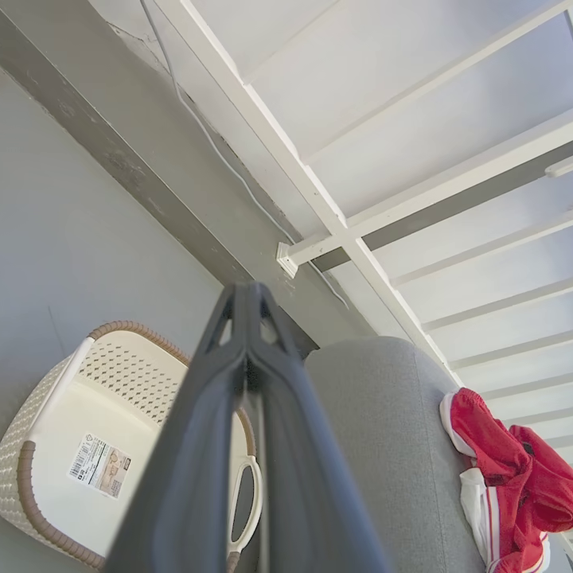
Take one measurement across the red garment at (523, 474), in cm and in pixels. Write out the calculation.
Physical size ~ 14.5 cm
Opposite edges: (463, 489), (566, 464)
Size in pixels = sqrt((566 - 463)**2 + (489 - 464)**2) = 106 px
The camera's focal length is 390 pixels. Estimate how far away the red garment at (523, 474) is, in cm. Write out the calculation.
Distance = focal length * physical size / size in pixels = 390 * 14.5 / 106 = 53.3 cm
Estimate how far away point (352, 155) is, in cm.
101.8
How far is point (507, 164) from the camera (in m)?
0.714
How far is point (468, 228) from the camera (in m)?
1.045
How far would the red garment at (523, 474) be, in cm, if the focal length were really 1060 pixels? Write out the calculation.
Distance = focal length * physical size / size in pixels = 1060 * 14.5 / 106 = 145.0 cm
